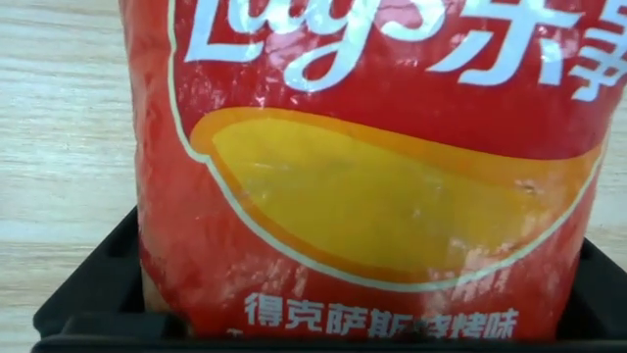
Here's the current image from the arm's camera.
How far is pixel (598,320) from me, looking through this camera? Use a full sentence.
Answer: In this image, the depth of pixel (598,320) is roughly 2.5in.
